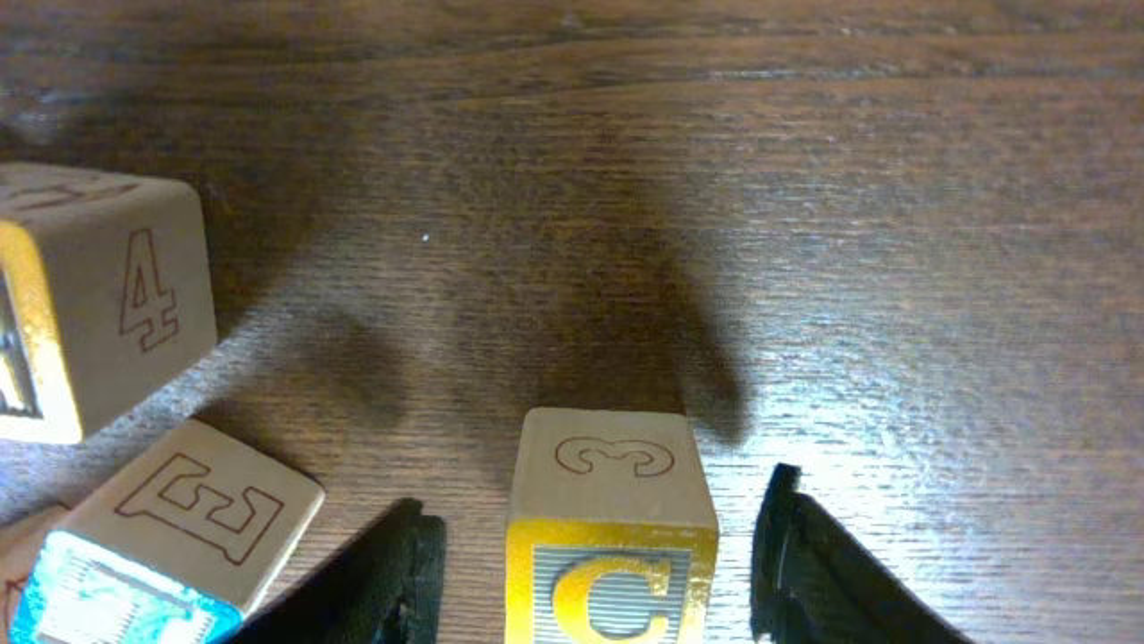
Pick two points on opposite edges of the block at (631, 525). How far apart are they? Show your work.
Real size ≈ 3.0 cm
Edges: (508, 525), (717, 525)
Size in pixels = 717 − 508 = 209 px
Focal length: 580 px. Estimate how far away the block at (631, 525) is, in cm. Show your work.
Distance from the camera = focal length × real size ÷ size in pixels = 580 × 3.0 ÷ 209 = 8.3 cm
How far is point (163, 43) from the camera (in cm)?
8.7
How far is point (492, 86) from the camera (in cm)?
8.7
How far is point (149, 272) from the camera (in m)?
0.08
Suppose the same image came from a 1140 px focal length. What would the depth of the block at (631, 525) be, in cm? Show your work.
Distance from the camera = focal length × real size ÷ size in pixels = 1140 × 3.0 ÷ 209 = 16.4 cm
